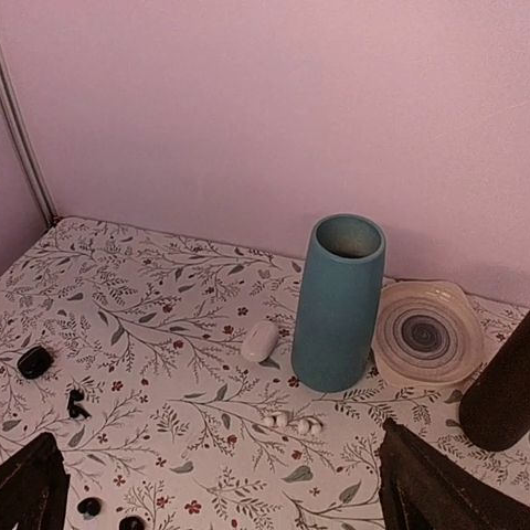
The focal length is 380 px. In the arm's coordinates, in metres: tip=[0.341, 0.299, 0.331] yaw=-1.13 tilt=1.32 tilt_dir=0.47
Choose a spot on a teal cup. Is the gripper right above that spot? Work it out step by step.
Teal cup: pixel (341, 281)
Going straight down, the gripper lands: below the image
Gap right in the image ≈ 0.093 m
Gap up in the image ≈ 0.195 m
Image right, in the arm's axes = (cos(yaw), sin(yaw)) = (cos(-1.13), sin(-1.13)) = (0.427, -0.904)
Image up, in the arm's axes = (-sin(yaw), cos(yaw)) = (0.904, 0.427)
Move = gap right * image right + gap up * image up = 0.093 * (0.427, -0.904) + 0.195 * (0.904, 0.427) = (0.216, -0.001) m
Target = tip + move = (0.341, 0.299) + (0.216, -0.001) = (0.557, 0.298) m
Distance to move = sqrt(0.216^2 + (-0.001)^2) = 0.216 m
Lined up (within 0.02 m)? 0.216 >= 0.02, so no
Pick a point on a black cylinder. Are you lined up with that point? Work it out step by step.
Black cylinder: pixel (526, 378)
Going straight down, the gripper lands: below the image
Gap right in the image ≈ 0.268 m
Gap up in the image ≈ 0.090 m
Image right, in the arm's axes = (cos(yaw), sin(yaw)) = (cos(-1.13), sin(-1.13)) = (0.427, -0.904)
Image up, in the arm's axes = (-sin(yaw), cos(yaw)) = (0.904, 0.427)
Move = gap right * image right + gap up * image up = 0.268 * (0.427, -0.904) + 0.090 * (0.904, 0.427) = (0.196, -0.204) m
Target = tip + move = (0.341, 0.299) + (0.196, -0.204) = (0.537, 0.095) m
Distance to move = sqrt(0.196^2 + (-0.204)^2) = 0.283 m
Lined up (within 0.02 m)? 0.283 >= 0.02, so no
